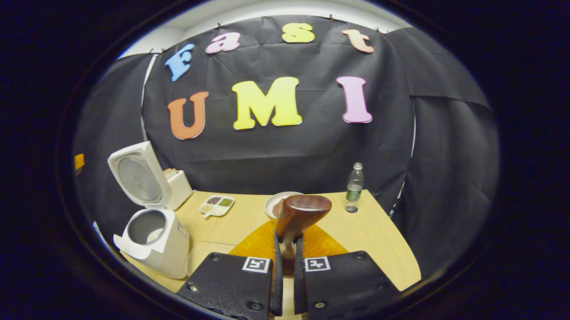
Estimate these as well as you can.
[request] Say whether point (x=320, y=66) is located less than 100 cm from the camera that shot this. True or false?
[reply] true
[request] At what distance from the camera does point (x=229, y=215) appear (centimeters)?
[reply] About 53.7 cm from the camera.
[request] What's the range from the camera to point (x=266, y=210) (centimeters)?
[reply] About 53.7 cm from the camera.
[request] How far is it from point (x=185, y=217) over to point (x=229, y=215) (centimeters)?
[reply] That's roughly 23.0 cm.
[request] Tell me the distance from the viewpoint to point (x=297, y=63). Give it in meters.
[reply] Depth: 0.596 m.
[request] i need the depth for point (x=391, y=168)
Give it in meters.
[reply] Approximately 0.718 m.
